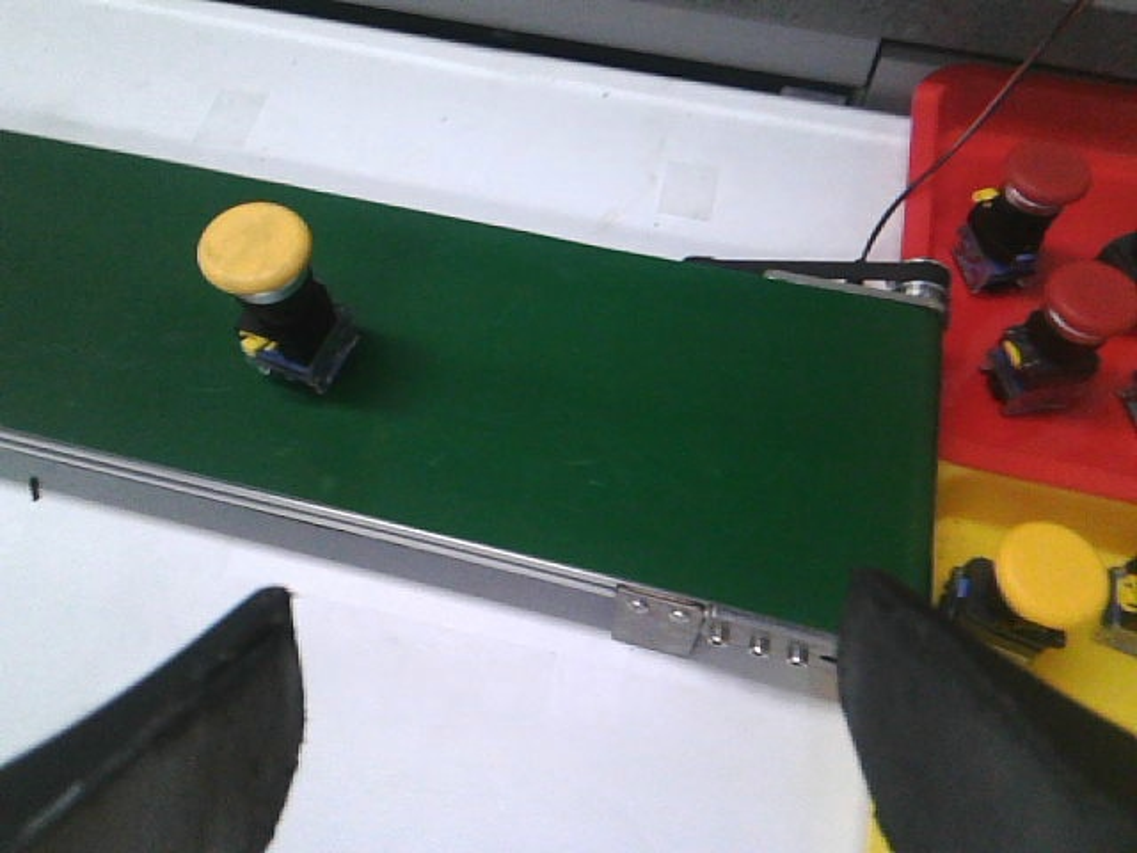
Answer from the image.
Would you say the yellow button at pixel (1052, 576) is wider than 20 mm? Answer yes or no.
Yes
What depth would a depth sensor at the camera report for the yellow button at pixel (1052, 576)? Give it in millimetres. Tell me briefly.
Depth: 307 mm.
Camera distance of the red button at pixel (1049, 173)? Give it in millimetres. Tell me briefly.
Around 398 mm.
